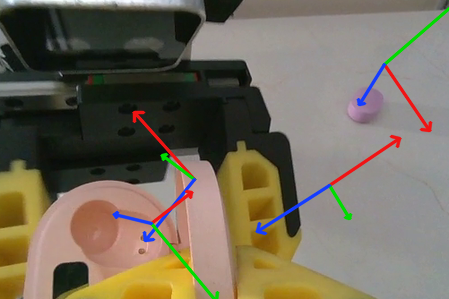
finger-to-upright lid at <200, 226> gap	24 millimetres
